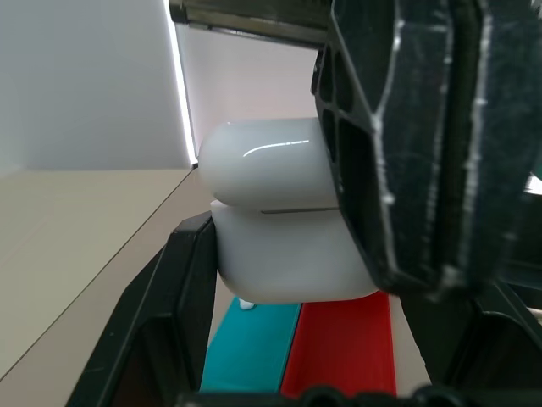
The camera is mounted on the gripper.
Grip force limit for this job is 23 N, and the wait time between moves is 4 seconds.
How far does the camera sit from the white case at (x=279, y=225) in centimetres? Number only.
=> 8
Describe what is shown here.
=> A glossy white rounded object with a seam around it sits between black gripper parts, with flat teal and red areas below it and a pale surface and grey walls behind.
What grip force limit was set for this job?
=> 23 N
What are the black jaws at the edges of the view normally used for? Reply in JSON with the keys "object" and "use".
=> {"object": "gripper jaws", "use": "grasping and holding objects"}
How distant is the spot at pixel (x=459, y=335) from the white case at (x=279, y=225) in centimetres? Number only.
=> 4
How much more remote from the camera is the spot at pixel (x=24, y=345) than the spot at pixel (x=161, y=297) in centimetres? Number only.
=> 22
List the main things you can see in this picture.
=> Black gripper, glossy white rounded case, teal panel, red panel, light surface
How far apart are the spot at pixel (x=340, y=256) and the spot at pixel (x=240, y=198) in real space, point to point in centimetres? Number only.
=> 3
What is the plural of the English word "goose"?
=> Geese
